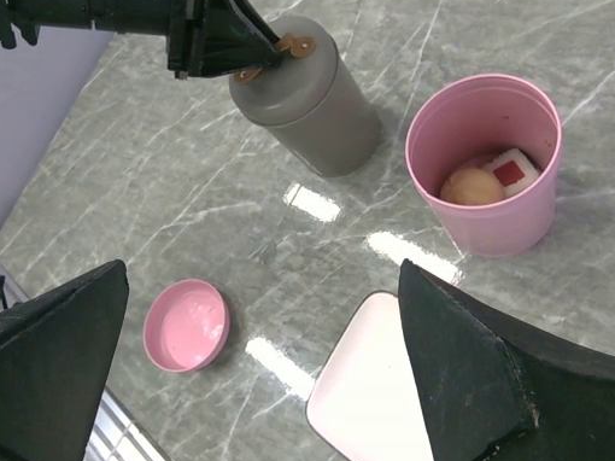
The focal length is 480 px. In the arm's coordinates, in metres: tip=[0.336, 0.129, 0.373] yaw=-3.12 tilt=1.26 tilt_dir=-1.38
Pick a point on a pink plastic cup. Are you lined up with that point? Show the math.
Pink plastic cup: at (482, 116)
Going straight down, the gripper lands at: (449, 347)
Offset right in the picture ≈ 0.063 m
Offset up in the picture ≈ 0.182 m
Picture right, in the arm's axes = (cos(yaw), sin(yaw)) = (cos(-3.12), sin(-3.12)) = (-1.000, -0.022)
Picture up, in the arm's axes = (-sin(yaw), cos(yaw)) = (0.022, -1.000)
Move = offset right × picture right + offset up × picture up = 0.063 × (-1.000, -0.022) + 0.182 × (0.022, -1.000) = (-0.059, -0.183) m
Target = tip + move = (0.336, 0.129) + (-0.059, -0.183) = (0.277, -0.054) m
Length of the move = √((-0.059)² + (-0.183)²) = 0.192 m
Lined up (within 0.02 m)? 0.192 ≥ 0.02, so no
